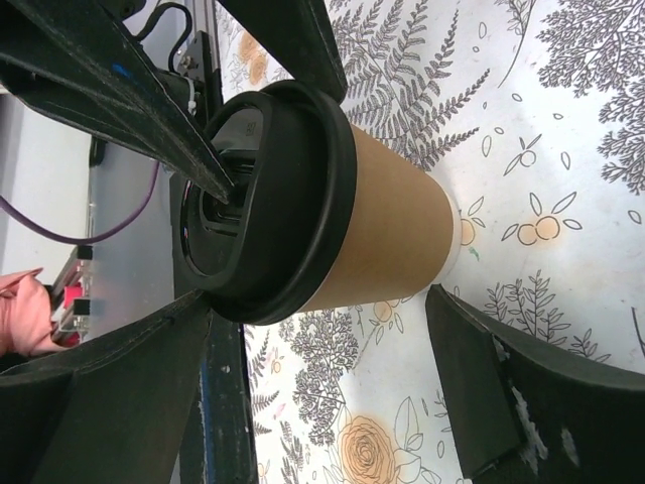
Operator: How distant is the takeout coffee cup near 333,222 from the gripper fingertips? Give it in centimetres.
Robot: about 4.5 centimetres
